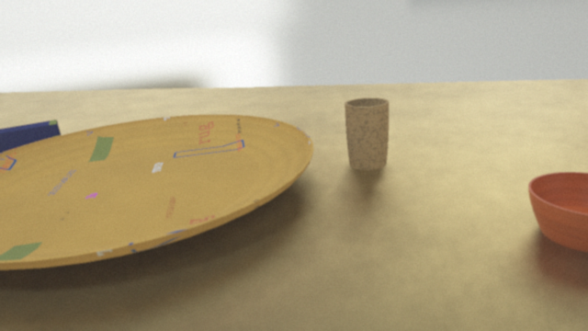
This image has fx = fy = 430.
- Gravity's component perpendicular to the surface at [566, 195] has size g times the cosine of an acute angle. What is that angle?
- about 70 degrees
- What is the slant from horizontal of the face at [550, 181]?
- about 78 degrees
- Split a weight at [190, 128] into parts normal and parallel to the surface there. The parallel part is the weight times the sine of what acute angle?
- about 23 degrees
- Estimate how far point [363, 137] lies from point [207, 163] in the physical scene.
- about 5.1in
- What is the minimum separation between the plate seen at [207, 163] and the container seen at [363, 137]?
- about 1.0in
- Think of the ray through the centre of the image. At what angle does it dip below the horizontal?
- about 20 degrees
